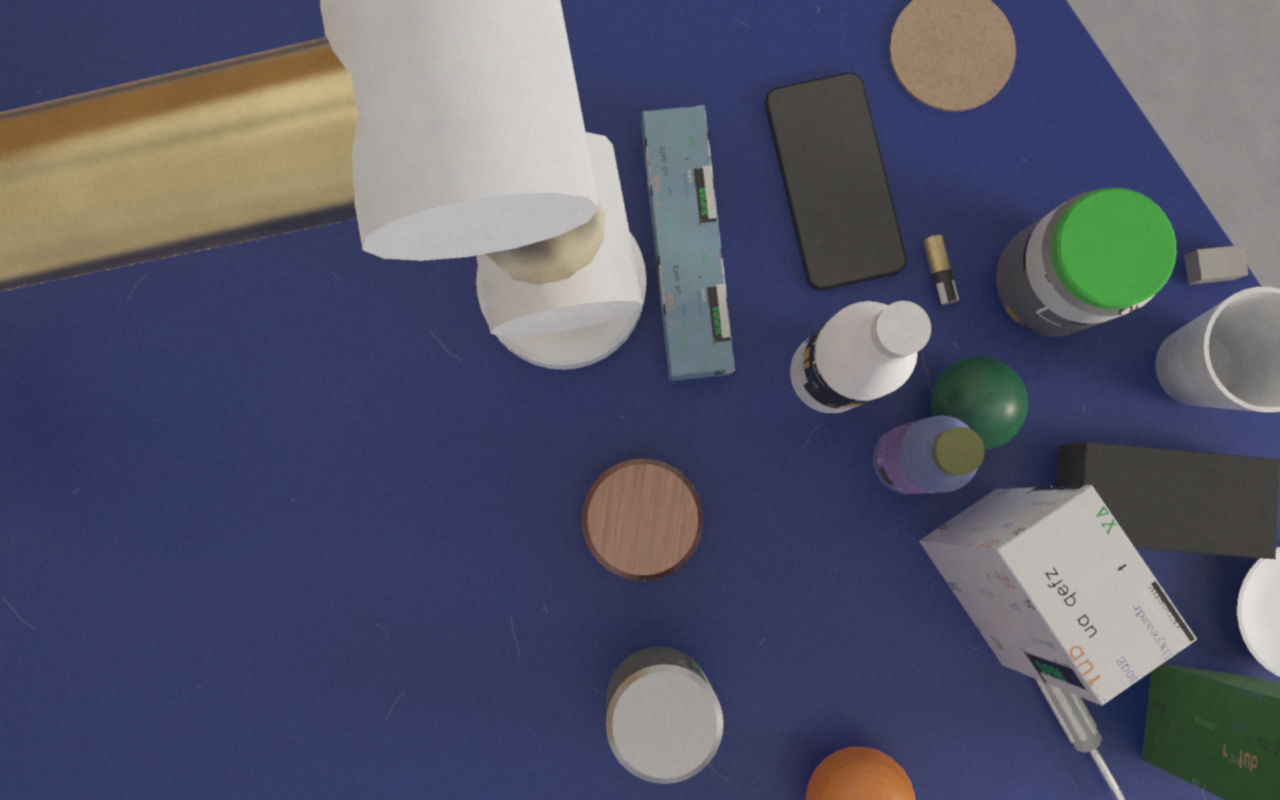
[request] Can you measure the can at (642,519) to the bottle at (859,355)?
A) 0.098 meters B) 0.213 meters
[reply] B
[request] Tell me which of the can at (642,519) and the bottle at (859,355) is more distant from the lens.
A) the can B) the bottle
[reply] A
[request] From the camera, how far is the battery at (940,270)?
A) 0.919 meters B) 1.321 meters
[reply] A
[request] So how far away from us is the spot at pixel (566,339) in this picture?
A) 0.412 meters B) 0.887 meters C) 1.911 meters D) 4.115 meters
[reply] B
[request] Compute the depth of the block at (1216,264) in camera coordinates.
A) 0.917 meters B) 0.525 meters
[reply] A
